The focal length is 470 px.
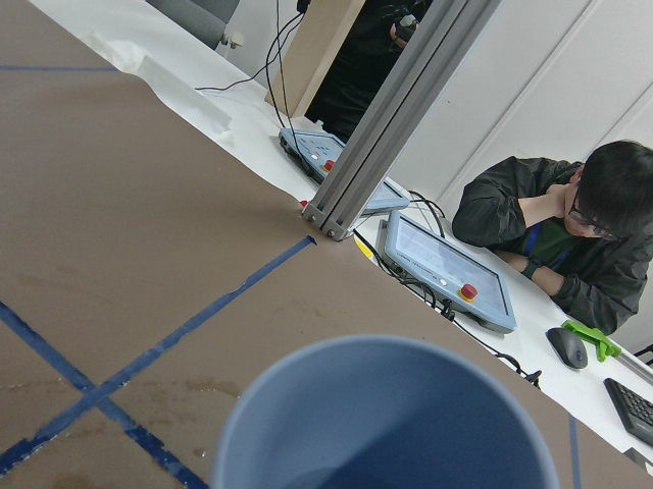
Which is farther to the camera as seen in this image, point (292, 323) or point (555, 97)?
point (555, 97)

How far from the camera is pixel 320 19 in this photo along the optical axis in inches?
46.51

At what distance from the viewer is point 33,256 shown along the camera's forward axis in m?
0.367

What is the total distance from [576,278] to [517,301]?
0.783ft

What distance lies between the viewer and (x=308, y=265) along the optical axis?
0.558 m

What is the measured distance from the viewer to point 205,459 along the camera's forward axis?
1.022 ft

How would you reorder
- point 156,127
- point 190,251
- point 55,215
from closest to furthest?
point 55,215 < point 190,251 < point 156,127

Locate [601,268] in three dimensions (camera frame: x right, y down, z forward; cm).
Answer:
(70.2, 6.6, 120.9)

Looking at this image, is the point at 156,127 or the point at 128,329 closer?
the point at 128,329

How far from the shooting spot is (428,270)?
0.891 metres

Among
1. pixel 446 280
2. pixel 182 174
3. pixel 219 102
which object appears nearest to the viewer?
pixel 182 174

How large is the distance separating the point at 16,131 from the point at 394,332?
452 mm

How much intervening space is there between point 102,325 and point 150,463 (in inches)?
4.38

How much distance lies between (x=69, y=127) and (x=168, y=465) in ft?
1.314

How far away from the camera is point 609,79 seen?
2.072 metres

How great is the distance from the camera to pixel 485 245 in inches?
47.81

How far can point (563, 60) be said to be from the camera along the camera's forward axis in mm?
2106

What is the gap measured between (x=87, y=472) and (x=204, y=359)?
119mm

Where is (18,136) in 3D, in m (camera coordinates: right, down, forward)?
(-0.309, -0.107, 0.470)

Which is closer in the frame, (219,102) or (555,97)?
(219,102)

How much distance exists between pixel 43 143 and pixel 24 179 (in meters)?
0.072

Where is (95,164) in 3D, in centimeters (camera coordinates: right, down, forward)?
(-24.6, -8.3, 49.9)

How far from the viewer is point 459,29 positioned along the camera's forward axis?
497 mm
